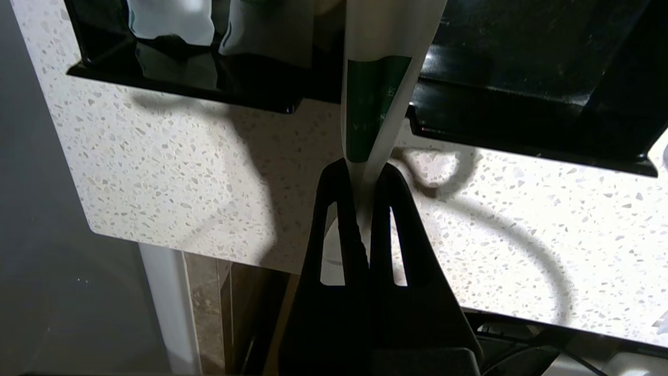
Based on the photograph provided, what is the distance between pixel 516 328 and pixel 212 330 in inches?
24.18

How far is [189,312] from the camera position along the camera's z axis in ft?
2.394

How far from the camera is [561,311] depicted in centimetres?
24.6

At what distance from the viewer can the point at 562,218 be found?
0.202 m

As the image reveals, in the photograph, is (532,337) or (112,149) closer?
(112,149)

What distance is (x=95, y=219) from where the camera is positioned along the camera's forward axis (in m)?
0.253

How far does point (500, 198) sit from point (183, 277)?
61.2cm

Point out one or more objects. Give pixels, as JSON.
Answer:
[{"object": "long thin packet", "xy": [376, 94]}]

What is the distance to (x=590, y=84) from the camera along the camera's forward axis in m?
0.155

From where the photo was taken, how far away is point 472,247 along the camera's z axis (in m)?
0.223

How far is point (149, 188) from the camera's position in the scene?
22.9 centimetres

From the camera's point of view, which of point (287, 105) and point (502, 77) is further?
point (502, 77)

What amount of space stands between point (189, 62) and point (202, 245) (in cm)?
14.6

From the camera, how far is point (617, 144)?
0.438 feet

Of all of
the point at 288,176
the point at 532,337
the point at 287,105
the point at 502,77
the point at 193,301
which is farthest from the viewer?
the point at 193,301

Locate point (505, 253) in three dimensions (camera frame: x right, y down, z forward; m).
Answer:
(0.103, 0.040, 0.222)

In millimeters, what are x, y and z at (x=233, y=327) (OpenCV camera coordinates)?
(-244, 336, 890)

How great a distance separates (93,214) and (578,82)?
11.43 inches
